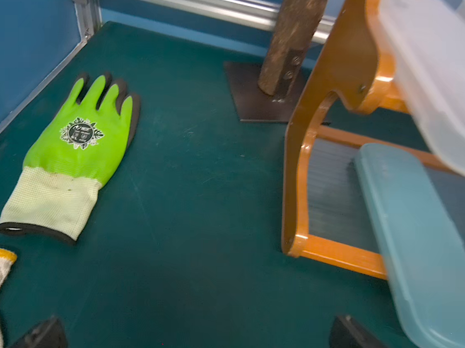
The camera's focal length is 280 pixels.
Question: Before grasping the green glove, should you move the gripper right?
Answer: no

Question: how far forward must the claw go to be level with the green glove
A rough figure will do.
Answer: It's 7 inches.

